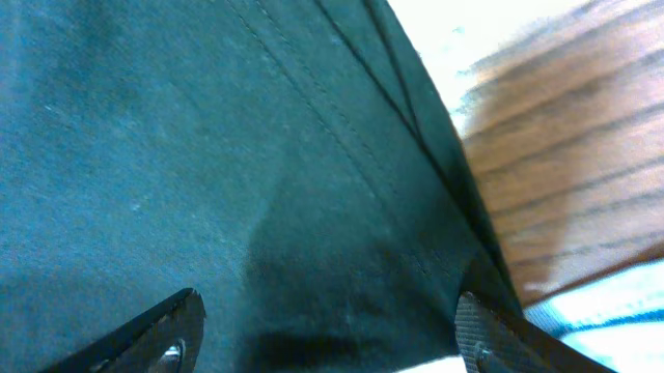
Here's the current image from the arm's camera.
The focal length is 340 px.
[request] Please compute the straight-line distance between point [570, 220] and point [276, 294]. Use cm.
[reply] 9.5
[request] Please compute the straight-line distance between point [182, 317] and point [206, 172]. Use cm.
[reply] 5.0
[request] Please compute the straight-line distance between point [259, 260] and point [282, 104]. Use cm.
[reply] 5.6
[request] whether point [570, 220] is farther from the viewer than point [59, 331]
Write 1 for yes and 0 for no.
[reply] 0
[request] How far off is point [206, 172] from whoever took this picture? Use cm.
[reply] 11.5
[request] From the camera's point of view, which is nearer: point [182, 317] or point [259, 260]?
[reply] point [182, 317]
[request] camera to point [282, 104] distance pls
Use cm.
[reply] 10.3
